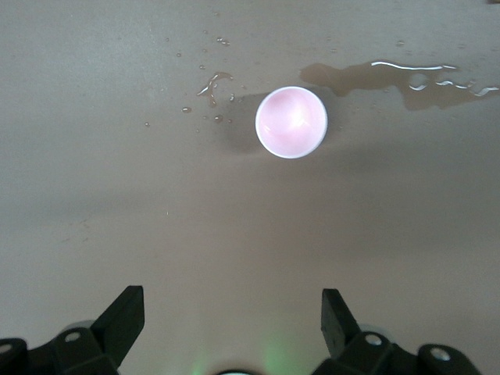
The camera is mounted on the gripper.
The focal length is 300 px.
the puddle at <419, 83> z-depth: 40 cm
the small round light-pink plastic cup width estimate: 8 cm
estimated depth of the small round light-pink plastic cup: 36 cm
